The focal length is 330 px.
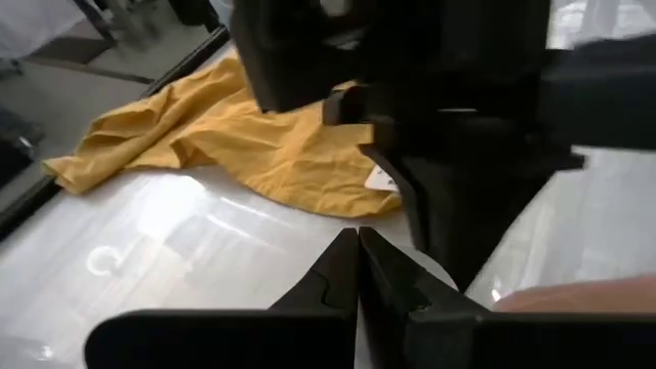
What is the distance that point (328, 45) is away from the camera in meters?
0.077

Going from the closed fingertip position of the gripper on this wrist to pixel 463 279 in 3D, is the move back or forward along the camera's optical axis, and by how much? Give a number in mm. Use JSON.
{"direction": "forward", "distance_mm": 21}

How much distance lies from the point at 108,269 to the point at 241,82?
0.239 m

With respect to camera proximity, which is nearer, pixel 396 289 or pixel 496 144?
pixel 396 289

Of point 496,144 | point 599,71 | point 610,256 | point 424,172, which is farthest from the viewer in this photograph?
point 610,256

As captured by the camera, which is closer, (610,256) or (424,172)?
(424,172)

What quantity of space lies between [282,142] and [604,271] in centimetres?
26.0

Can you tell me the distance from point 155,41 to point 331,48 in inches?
143.01

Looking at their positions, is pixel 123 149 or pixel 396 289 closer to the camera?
pixel 396 289

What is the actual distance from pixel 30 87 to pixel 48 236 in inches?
133.55

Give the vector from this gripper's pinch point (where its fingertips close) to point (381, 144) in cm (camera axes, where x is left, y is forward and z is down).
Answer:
(-1.1, 2.8, -3.7)

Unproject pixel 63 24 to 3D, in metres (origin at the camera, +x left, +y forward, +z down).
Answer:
(2.350, 2.892, -1.437)

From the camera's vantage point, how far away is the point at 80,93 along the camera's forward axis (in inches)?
100.81

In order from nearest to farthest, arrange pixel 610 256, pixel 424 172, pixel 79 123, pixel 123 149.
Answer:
pixel 424 172, pixel 610 256, pixel 123 149, pixel 79 123

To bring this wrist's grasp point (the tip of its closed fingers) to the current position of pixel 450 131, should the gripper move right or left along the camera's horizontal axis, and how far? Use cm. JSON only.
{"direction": "right", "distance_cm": 3.0}

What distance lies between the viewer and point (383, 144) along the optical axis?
13.7 centimetres

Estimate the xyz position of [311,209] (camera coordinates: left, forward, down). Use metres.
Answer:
(0.015, 0.264, 0.018)

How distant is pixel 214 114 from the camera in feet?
1.129

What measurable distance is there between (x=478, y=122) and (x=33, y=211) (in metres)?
0.458

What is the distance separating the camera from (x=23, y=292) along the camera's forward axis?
297 mm

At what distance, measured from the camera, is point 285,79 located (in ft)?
0.256

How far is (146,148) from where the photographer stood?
1.214ft

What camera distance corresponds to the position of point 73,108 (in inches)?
96.38

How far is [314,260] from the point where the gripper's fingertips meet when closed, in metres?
0.134

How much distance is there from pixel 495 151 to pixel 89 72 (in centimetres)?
356.3

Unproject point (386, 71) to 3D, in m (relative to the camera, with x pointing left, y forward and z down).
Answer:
(-0.016, 0.092, -0.032)

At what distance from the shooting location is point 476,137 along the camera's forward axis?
10.2 cm
